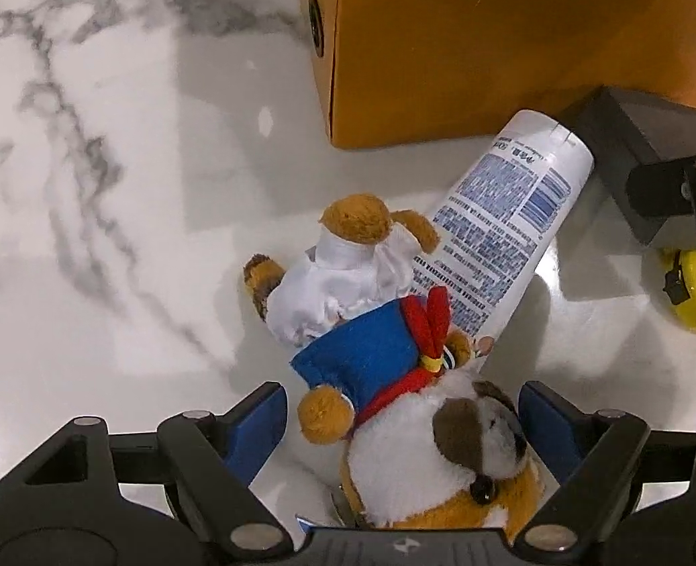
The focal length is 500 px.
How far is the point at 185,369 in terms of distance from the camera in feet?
0.575

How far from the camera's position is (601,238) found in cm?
19.4

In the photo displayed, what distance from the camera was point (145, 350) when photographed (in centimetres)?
17.7

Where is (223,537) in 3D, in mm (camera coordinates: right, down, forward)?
(-18, 35, 62)

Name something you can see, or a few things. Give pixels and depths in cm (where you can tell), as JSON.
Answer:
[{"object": "white table", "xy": [71, 125], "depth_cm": 20.4}, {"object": "plush dog", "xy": [405, 359]}, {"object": "bottle", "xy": [507, 224], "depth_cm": 16.2}]

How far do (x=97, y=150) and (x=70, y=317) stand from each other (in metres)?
0.075

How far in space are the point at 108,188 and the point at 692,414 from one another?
26.9 centimetres

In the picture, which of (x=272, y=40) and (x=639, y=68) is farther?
(x=272, y=40)

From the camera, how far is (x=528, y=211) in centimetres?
16.5

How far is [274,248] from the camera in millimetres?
189

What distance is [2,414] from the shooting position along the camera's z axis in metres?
0.166

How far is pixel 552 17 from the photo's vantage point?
0.446 ft

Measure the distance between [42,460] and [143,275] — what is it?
4.58 inches

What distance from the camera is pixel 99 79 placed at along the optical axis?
212 millimetres

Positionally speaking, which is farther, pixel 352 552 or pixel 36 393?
pixel 36 393

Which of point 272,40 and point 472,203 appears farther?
point 272,40

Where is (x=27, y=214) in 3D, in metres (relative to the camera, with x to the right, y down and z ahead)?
(-0.147, -0.030, 0.191)

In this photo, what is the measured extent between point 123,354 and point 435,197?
0.138 m
